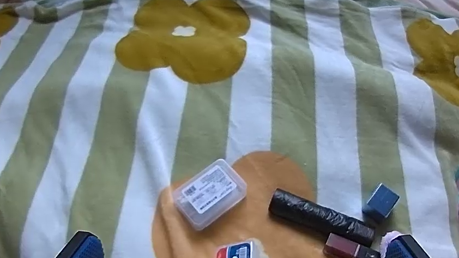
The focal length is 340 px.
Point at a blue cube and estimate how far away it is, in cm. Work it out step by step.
Location: (380, 198)
Edges: (370, 220), (391, 189)
Size in pixels = √((391 - 370)² + (220 - 189)²) = 37 px
Physical size ≈ 5.0 cm
Depth = focal length × physical size / size in pixels = 340 × 5.0 / 37 = 45.9 cm
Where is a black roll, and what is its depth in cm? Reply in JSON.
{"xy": [320, 216], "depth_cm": 42.6}
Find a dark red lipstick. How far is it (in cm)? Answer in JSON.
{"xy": [352, 250], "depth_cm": 39.9}
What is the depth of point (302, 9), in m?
0.656
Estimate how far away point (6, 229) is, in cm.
37.4
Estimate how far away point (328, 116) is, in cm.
52.0
